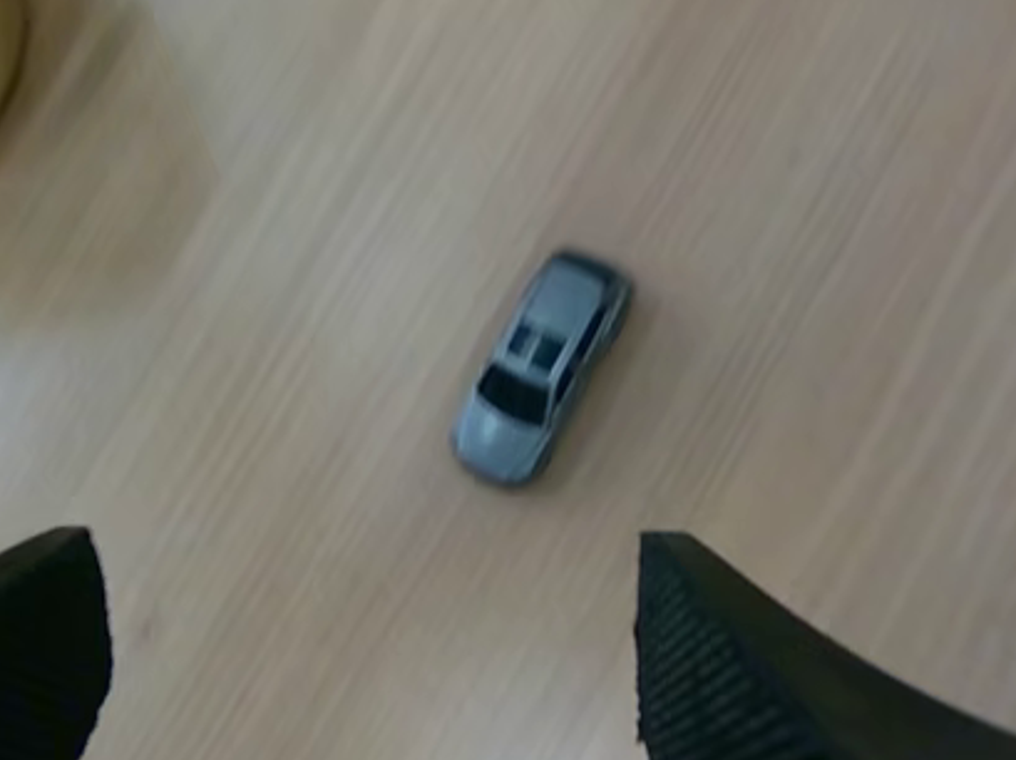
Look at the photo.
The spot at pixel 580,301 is 0.8 in above the table.
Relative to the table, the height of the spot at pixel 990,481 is 0.0 in.
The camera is 10.4 in above the table.
